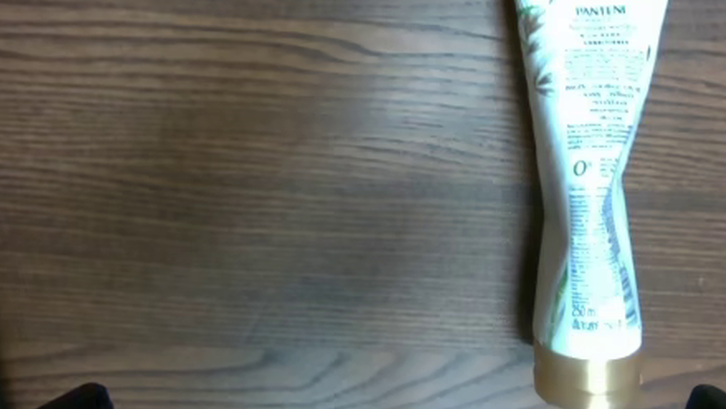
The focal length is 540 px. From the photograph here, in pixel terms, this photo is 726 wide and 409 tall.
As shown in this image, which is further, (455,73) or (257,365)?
(257,365)

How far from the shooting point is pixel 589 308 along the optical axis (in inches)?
8.88

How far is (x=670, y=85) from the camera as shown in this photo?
250mm

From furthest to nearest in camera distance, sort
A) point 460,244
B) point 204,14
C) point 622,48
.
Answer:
point 460,244
point 204,14
point 622,48

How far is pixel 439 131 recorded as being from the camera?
0.839 feet

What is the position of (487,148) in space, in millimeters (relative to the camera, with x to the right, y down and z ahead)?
(60, -27, 257)

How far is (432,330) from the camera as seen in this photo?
0.276 m

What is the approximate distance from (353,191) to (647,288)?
16.1cm

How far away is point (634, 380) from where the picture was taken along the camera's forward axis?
0.755 feet

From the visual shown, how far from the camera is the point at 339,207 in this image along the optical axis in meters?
0.263

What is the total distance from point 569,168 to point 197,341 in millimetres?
200

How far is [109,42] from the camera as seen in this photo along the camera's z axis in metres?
0.249

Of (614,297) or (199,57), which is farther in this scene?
(199,57)

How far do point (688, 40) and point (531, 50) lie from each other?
8.3cm

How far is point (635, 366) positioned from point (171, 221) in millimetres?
226

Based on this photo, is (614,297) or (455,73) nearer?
(614,297)

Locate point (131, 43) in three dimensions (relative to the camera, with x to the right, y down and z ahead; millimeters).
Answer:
(-104, -72, 249)

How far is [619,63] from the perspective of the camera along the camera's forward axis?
0.711ft

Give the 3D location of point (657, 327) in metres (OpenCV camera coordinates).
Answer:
(0.157, 0.065, 0.275)

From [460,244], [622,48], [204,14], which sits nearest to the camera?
[622,48]

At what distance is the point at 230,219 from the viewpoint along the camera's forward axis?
10.43 inches

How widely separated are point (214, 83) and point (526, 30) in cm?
14.2

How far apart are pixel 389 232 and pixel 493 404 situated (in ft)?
0.369
